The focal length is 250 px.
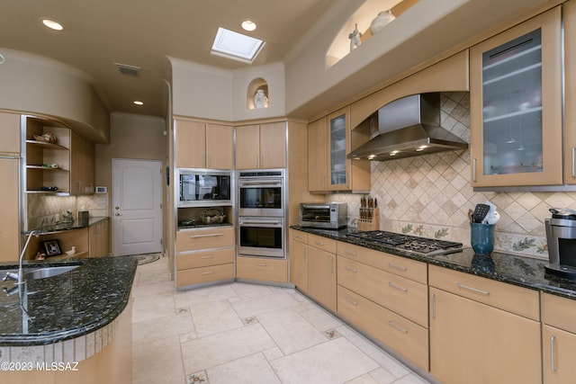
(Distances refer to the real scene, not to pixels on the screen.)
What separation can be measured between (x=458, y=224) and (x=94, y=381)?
8.09 ft

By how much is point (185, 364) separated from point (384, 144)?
2412 mm

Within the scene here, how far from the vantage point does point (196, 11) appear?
93.7 inches

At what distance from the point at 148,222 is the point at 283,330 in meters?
4.44

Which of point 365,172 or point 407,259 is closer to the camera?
point 407,259

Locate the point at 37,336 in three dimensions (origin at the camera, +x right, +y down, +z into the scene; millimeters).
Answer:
(-727, 420, 736)

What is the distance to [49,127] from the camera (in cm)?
378

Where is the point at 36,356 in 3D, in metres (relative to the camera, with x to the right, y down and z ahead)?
(-0.74, 0.49, 0.75)

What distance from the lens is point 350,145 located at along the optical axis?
9.39 ft

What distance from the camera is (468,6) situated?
56.5 inches

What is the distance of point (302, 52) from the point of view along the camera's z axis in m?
2.98

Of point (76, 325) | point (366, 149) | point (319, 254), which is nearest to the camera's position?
point (76, 325)

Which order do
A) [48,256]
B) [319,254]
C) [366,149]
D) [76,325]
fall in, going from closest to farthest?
1. [76,325]
2. [366,149]
3. [319,254]
4. [48,256]

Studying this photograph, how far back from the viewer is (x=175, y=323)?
2547 mm

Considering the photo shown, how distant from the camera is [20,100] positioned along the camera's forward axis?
3.12m

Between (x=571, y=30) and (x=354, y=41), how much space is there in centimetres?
144

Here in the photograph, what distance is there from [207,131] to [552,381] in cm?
372

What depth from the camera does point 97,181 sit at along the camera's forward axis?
203 inches

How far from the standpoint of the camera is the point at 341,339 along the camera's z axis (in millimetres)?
2258

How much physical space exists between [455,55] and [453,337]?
75.2 inches

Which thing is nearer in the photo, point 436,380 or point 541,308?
point 541,308

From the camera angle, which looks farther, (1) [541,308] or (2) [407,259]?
(2) [407,259]

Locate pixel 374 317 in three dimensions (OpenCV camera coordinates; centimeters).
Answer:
(73, 105, 212)
